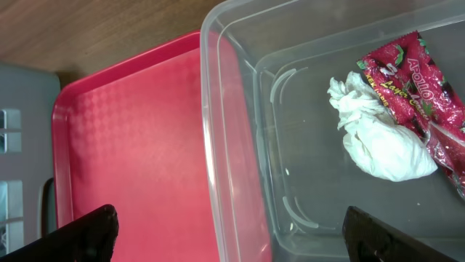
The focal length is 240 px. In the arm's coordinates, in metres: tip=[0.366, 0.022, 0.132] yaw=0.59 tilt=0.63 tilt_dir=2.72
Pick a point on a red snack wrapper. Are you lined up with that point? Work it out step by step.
Red snack wrapper: at (412, 87)
Where the gripper would land, going straight down: (283, 180)
Gap right in the picture ≈ 0.101 m
Gap up in the picture ≈ 0.075 m
Picture right, in the arm's axes = (cos(yaw), sin(yaw)) = (cos(0.59), sin(0.59)) = (0.831, 0.556)
Picture up, in the arm's axes = (-sin(yaw), cos(yaw)) = (-0.556, 0.831)
Move = gap right * picture right + gap up * picture up = 0.101 * (0.831, 0.556) + 0.075 * (-0.556, 0.831) = (0.042, 0.118) m
New position = tip + move = (0.366, 0.022) + (0.042, 0.118) = (0.408, 0.140) m
Distance to move = sqrt(0.042^2 + 0.118^2) = 0.125 m
Lined up (within 0.02 m)? 0.125 >= 0.02, so no
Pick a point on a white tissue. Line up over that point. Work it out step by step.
White tissue: at (385, 148)
Where the gripper would land, going straight down: (283, 180)
Gap right in the picture ≈ 0.076 m
Gap up in the picture ≈ 0.029 m
Picture right, in the arm's axes = (cos(yaw), sin(yaw)) = (cos(0.59), sin(0.59)) = (0.831, 0.556)
Picture up, in the arm's axes = (-sin(yaw), cos(yaw)) = (-0.556, 0.831)
Move = gap right * picture right + gap up * picture up = 0.076 * (0.831, 0.556) + 0.029 * (-0.556, 0.831) = (0.047, 0.066) m
New position = tip + move = (0.366, 0.022) + (0.047, 0.066) = (0.413, 0.088) m
Distance to move = sqrt(0.047^2 + 0.066^2) = 0.081 m
Already lined up (within 0.02 m)? 0.081 >= 0.02, so no
